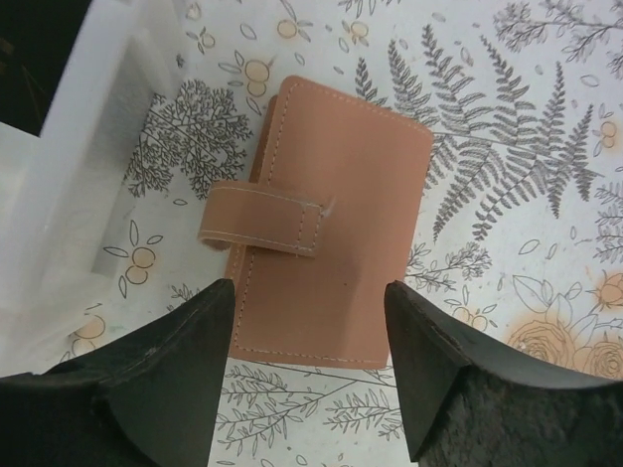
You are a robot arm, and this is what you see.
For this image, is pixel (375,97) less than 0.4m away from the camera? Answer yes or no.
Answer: Yes
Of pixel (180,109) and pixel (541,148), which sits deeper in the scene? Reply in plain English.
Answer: Pixel (541,148) sits farther back.
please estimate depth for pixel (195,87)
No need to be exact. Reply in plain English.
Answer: Depth: 0.19m.
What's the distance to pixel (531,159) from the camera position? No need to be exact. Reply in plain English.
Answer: 0.21m.
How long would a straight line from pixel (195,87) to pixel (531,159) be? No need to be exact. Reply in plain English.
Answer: About 0.17m apart.
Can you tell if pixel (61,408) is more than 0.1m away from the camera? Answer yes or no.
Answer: No
